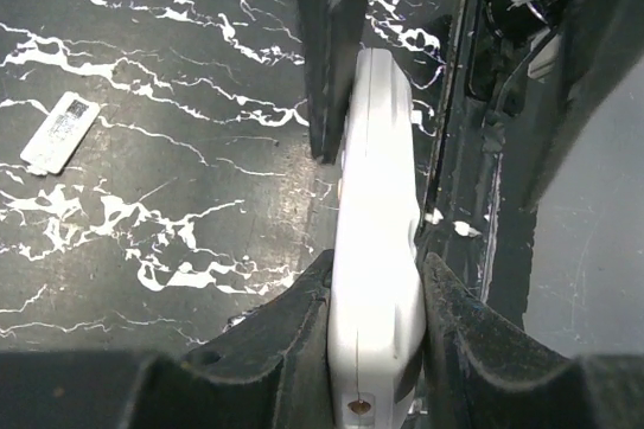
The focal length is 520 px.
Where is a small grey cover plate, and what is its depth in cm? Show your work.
Pixel: (61, 130)
Edges: (33, 174), (84, 98)
Apparent size = √((84 − 33)² + (174 − 98)²) = 92 px
True size ≈ 6.0 cm
Distance from the camera = focal length × true size ÷ apparent size = 520 × 6.0 ÷ 92 = 33.9 cm
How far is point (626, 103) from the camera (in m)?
0.619
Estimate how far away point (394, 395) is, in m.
0.105
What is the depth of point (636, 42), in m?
0.123
